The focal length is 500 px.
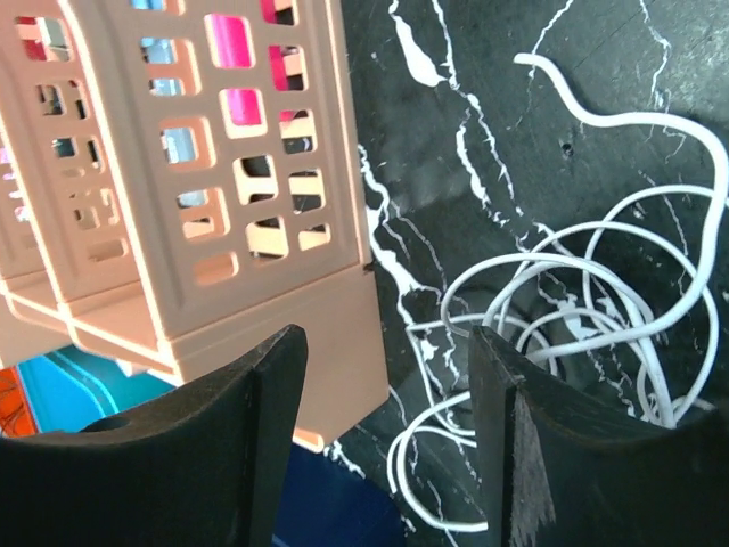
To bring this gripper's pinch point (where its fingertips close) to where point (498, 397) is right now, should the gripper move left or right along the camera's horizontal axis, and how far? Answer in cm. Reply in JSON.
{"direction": "right", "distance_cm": 2.0}

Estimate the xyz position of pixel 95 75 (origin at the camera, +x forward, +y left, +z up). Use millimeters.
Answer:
(126, 65, 48)

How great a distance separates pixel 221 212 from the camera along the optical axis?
0.158 m

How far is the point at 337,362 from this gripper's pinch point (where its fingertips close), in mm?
52

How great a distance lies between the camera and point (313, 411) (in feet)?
0.622

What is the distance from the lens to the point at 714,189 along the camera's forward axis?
11.6 cm

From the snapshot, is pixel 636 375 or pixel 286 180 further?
pixel 286 180

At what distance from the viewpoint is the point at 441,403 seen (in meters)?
0.197

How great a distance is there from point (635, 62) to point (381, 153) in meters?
0.091

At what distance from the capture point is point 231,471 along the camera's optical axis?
0.084 m

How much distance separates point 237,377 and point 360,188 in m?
0.111

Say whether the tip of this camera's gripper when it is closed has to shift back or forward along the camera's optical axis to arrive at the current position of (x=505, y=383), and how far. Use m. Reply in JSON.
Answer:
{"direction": "back", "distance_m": 0.057}

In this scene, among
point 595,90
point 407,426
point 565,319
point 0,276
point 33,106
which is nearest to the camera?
point 595,90

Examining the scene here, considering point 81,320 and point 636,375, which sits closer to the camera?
point 636,375

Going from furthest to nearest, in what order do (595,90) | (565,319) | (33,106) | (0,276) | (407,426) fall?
(0,276) → (407,426) → (33,106) → (565,319) → (595,90)

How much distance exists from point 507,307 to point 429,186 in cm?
5.1

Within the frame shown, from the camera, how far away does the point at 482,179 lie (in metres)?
0.161

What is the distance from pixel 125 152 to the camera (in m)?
0.133

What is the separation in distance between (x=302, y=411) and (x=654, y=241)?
0.132 meters

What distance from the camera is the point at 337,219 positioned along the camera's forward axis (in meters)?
0.191

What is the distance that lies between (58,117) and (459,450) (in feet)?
0.666

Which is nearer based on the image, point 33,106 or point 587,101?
point 587,101

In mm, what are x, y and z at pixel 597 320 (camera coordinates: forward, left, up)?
(144, -71, -14)

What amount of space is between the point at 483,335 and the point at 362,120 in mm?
100

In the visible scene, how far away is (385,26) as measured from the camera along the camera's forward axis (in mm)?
169

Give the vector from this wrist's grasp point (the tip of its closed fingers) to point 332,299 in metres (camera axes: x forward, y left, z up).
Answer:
(0.042, 0.018, 0.009)

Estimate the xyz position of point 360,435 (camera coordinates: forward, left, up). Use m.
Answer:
(0.249, 0.002, -0.082)
